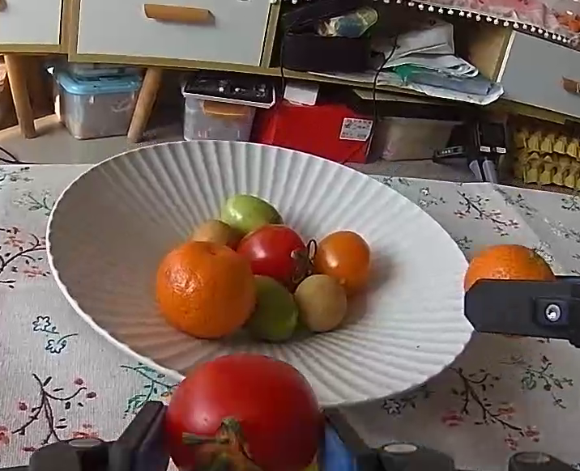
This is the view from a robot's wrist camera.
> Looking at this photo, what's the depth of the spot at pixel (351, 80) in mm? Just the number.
1204
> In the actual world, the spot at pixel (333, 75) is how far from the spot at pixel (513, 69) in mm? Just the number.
430
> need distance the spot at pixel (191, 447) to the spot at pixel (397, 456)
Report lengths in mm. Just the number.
50
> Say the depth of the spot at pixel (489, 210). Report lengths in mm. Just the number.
464
